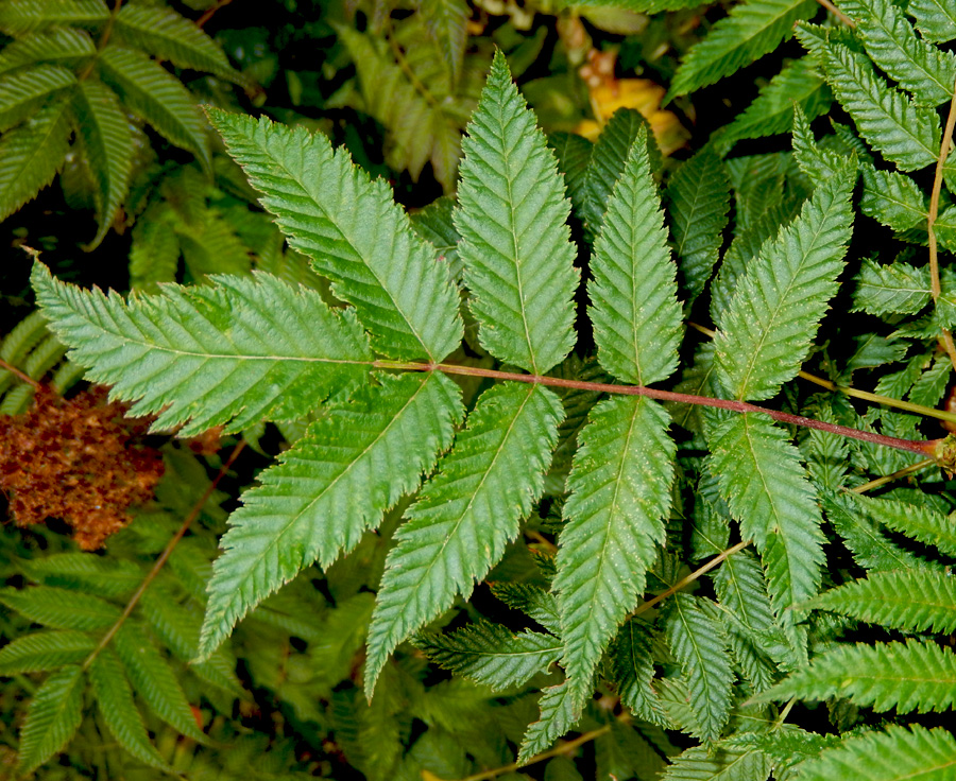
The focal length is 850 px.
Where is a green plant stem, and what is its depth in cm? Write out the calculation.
Position in the image: (669, 398)
Opposite edges: (372, 364), (933, 445)
Span in pixels = √((933 - 372)² + (445 - 364)²) = 567 px
Actual span ≈ 11.3 cm
Distance = focal length × actual span / span in pixels = 850 × 11.3 / 567 = 16.9 cm
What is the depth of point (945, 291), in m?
0.189
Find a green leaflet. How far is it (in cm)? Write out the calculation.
Position in the image: (210, 347)
Opposite edges: (51, 328), (366, 363)
Span in pixels = √((366 - 51)² + (363 - 328)²) = 317 px
Actual span ≈ 5.9 cm
Distance = focal length × actual span / span in pixels = 850 × 5.9 / 317 = 15.8 cm
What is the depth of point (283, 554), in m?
0.152
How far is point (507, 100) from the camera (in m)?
0.163
